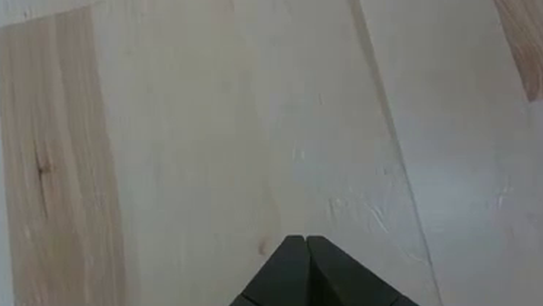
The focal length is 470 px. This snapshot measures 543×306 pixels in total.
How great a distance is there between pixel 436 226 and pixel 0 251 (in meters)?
0.143

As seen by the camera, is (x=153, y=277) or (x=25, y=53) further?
(x=25, y=53)

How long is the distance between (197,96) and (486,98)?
9.6cm

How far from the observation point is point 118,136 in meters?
0.162

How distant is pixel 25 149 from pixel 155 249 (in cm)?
6.0

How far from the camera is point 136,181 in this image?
0.515 feet

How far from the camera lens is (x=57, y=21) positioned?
17.5 centimetres

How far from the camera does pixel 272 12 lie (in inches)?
6.65

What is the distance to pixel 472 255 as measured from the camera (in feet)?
0.471

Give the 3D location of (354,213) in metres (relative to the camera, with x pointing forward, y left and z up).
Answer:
(0.149, -0.026, -0.019)

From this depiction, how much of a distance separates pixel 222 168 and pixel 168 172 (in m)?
0.018

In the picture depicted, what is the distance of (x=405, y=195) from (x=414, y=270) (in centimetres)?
2.3

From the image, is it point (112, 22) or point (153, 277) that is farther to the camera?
point (112, 22)

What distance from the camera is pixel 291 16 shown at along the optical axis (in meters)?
0.168

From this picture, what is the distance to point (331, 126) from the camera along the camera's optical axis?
0.157 meters

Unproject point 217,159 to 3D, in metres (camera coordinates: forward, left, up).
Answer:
(0.157, 0.018, -0.002)

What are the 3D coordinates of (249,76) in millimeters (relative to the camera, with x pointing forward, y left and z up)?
(164, 8, 26)

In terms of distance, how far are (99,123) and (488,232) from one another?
0.434 feet

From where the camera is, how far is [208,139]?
159 mm

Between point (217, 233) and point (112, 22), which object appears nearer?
point (217, 233)

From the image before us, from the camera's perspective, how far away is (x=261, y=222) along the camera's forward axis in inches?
5.93
